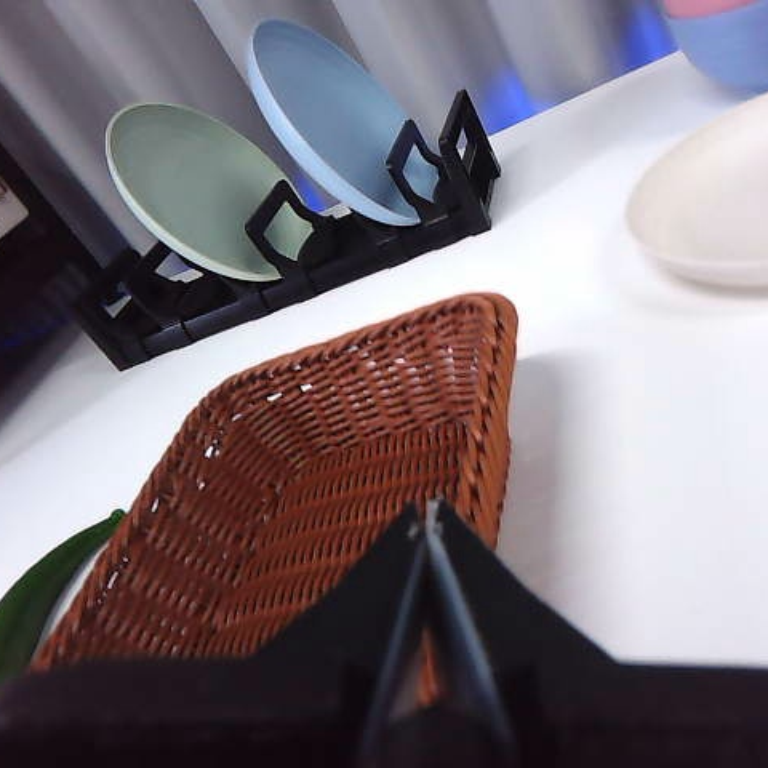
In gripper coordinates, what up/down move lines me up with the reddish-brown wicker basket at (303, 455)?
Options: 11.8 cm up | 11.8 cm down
11.8 cm down

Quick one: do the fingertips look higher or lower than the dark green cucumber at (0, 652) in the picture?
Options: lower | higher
higher

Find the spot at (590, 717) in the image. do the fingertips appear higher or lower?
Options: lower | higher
higher

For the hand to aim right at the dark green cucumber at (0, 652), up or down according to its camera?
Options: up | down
down

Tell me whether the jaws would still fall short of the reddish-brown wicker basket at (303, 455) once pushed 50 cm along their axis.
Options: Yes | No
No

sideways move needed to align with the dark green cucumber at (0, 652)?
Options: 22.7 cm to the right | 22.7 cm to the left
22.7 cm to the left

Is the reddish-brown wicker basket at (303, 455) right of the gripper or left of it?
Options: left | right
left

